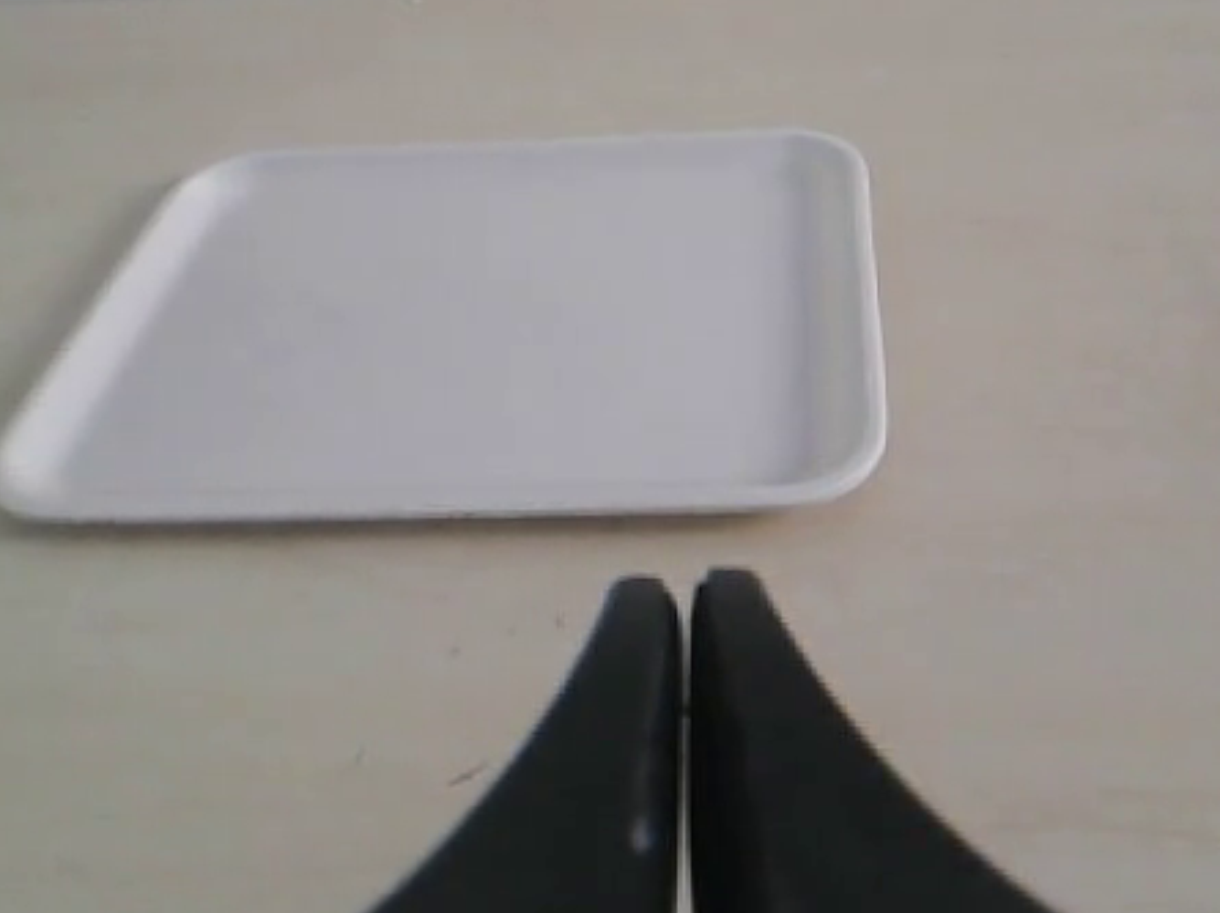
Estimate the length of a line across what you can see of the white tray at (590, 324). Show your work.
Actual size ≈ 26.4 cm
Edge pixels: (64, 349), (875, 315)
Size in the image = sqrt((875 - 64)^2 + (349 - 315)^2) = 812 px
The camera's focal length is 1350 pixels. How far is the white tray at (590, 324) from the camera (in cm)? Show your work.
Distance from the camera = focal length * actual size / size in the image = 1350 * 26.4 / 812 = 43.9 cm
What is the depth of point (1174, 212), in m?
0.463
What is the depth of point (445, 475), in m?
0.388
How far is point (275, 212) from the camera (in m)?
0.512
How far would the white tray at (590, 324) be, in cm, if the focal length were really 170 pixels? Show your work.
Distance from the camera = focal length * actual size / size in the image = 170 * 26.4 / 812 = 5.5 cm
